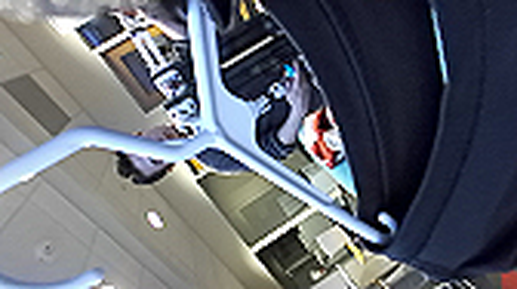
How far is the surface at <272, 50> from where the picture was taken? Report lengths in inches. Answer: The surface at <272, 50> sits about 38.0 inches away.
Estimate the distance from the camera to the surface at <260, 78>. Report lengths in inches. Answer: Estimated at 36.8 inches.
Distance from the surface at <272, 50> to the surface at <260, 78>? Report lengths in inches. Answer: Close to 4.5 inches.
